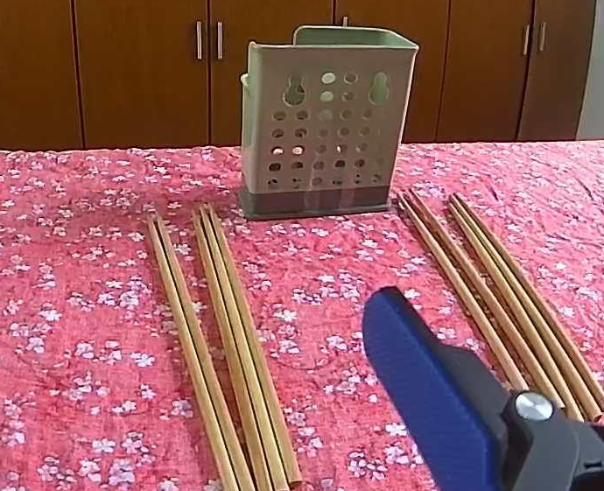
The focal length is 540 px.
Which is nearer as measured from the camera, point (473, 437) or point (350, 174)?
point (473, 437)

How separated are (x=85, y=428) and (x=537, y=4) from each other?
1.997 metres

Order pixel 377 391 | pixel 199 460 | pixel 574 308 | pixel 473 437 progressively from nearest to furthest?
pixel 473 437, pixel 199 460, pixel 377 391, pixel 574 308

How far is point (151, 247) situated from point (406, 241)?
0.667 feet

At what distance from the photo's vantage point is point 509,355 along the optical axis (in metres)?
0.322

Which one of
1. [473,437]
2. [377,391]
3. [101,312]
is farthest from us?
[101,312]

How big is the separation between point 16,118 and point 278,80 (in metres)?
1.317

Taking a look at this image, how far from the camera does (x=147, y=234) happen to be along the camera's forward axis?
411 millimetres

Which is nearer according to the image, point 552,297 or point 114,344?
point 114,344

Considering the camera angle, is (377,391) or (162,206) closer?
(377,391)

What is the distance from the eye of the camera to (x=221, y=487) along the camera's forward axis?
0.768 ft

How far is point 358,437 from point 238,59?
140.4 cm

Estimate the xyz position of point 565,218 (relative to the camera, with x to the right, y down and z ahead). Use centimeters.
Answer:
(26.8, -1.4, 49.4)

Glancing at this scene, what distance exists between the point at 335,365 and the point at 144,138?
1386 millimetres

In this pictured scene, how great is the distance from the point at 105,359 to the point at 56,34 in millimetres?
1316

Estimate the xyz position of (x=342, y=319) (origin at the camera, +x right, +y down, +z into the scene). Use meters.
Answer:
(0.027, 0.048, 0.346)

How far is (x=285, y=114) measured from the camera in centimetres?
40.0

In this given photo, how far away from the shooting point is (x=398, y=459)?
26.0cm

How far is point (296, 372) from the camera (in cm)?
30.6

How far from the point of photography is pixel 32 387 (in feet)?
0.857

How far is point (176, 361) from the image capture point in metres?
0.301

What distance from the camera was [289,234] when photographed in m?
0.431

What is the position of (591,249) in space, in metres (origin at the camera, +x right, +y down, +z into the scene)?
(0.268, 0.016, 0.442)
